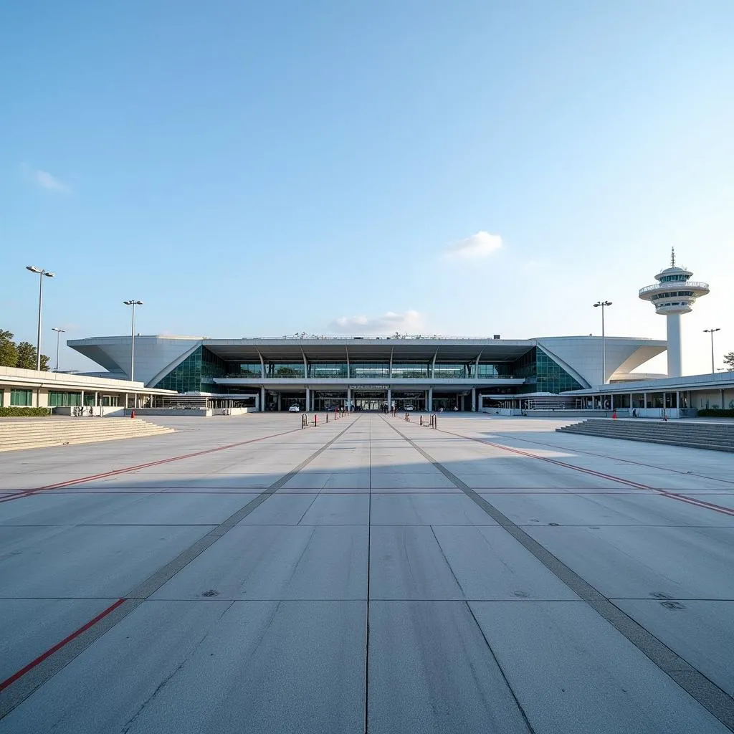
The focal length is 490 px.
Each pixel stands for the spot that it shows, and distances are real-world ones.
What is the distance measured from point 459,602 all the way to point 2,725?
12.6 feet

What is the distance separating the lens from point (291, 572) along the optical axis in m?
5.94

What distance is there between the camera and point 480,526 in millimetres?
8195

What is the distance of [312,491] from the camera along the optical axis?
11344 millimetres

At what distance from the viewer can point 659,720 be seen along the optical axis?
10.7 feet

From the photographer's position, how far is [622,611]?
4.85m

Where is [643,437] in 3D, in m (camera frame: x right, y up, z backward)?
(15.57, -3.98, -27.42)

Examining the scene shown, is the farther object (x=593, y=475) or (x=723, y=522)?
(x=593, y=475)

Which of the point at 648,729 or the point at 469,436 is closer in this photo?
the point at 648,729

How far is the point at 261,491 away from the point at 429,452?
34.2ft

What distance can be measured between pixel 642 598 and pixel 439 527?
3.39 m

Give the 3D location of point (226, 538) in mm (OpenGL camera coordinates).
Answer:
(-2140, -2622, -7430)

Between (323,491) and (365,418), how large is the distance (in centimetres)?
5369

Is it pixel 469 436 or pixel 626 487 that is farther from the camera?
pixel 469 436

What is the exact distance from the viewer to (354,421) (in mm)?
53062

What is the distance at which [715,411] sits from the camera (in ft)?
159

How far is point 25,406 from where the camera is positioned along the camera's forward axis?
4722cm

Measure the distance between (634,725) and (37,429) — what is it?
90.1ft

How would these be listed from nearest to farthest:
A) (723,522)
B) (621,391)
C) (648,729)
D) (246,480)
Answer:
(648,729) → (723,522) → (246,480) → (621,391)

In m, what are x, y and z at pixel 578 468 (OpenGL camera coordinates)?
(6.81, -3.26, -15.64)

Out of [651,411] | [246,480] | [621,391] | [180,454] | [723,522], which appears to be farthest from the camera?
[621,391]

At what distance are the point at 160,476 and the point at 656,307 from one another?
272 ft

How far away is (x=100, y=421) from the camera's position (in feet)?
104
